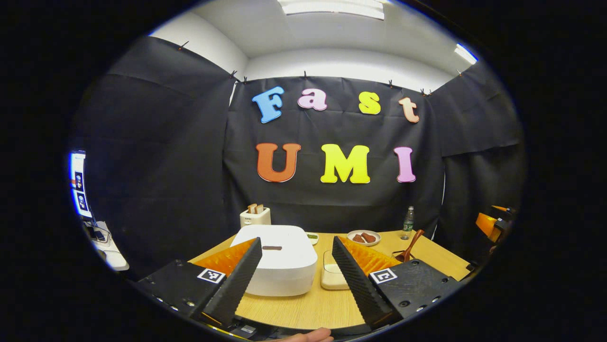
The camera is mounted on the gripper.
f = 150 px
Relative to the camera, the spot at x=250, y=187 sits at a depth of 101 cm.
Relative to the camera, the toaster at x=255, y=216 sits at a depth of 69 cm.
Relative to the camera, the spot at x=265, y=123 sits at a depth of 106 cm.
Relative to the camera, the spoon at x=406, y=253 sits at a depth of 35 cm.
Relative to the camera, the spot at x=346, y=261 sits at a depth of 10 cm.
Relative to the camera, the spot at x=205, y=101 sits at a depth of 77 cm.
